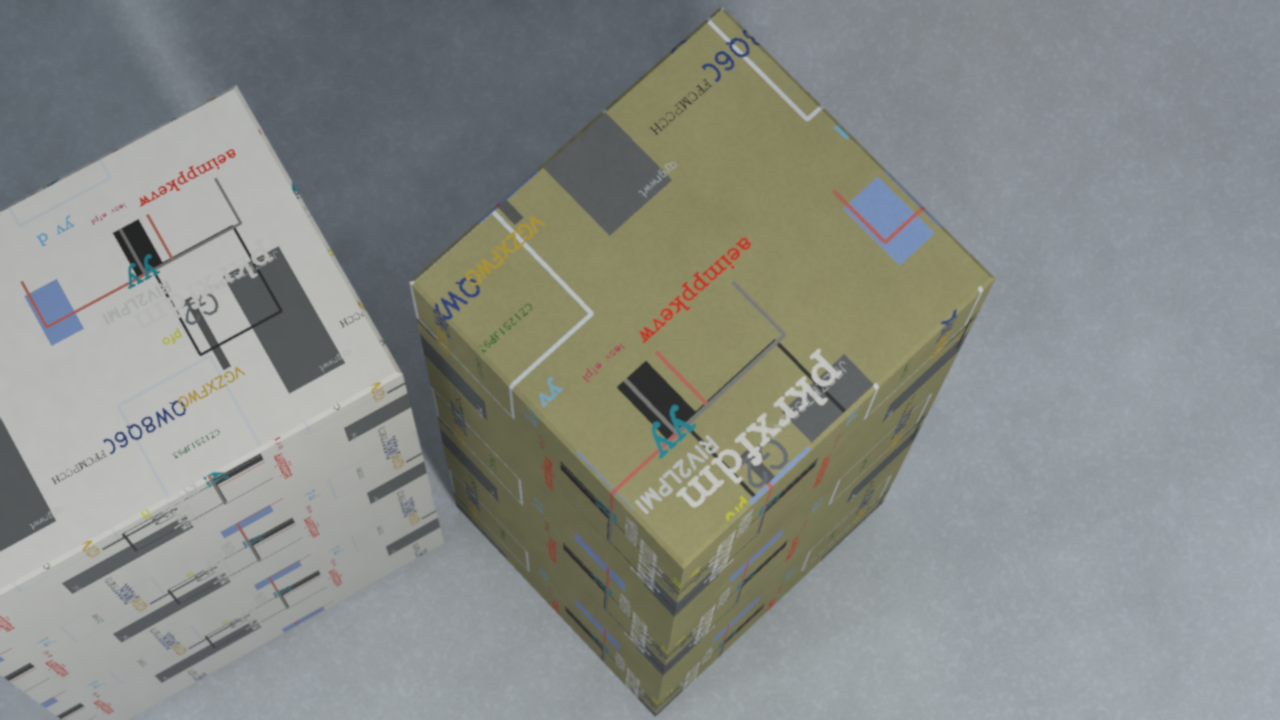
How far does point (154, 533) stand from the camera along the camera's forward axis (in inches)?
20.84

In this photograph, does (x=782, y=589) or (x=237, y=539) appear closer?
(x=237, y=539)

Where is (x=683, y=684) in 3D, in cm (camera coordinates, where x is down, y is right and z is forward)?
(7.5, 1.0, 66.0)

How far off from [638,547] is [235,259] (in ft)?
0.304

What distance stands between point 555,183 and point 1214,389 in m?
0.251

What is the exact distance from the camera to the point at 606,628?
623 mm

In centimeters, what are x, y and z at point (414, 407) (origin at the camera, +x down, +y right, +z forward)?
(1.1, -5.4, 68.9)

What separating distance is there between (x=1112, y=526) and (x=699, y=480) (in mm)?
224

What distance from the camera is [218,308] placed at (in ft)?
1.719

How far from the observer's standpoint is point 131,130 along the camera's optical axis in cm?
70.5

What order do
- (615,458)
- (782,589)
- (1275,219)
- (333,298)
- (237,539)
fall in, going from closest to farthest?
1. (615,458)
2. (333,298)
3. (237,539)
4. (782,589)
5. (1275,219)

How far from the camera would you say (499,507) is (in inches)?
24.39

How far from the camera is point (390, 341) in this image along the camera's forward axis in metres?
0.693

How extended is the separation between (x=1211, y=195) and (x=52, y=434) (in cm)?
31.6

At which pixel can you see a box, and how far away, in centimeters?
(689, 355), 49.3 centimeters

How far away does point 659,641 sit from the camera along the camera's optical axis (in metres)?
0.572

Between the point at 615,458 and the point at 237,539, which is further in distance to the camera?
the point at 237,539

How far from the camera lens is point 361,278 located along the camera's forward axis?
0.697 metres
